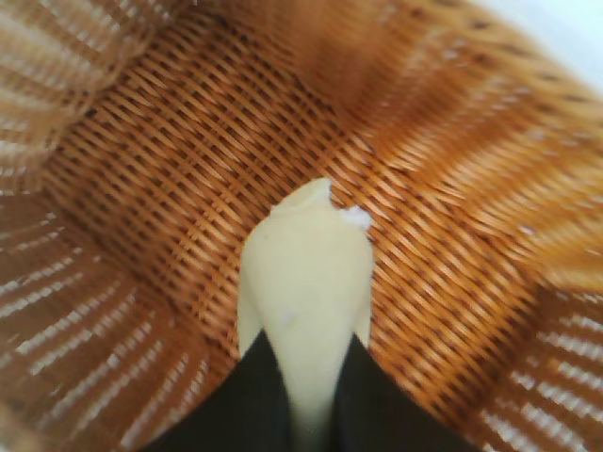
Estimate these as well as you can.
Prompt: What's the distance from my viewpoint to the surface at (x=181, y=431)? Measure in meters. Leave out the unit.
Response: 0.068

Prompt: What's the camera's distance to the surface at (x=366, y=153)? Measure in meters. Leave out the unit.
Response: 0.202

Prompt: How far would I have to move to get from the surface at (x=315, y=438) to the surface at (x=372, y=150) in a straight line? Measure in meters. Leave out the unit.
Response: 0.134

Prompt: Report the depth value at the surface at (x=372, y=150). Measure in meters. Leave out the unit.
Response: 0.202

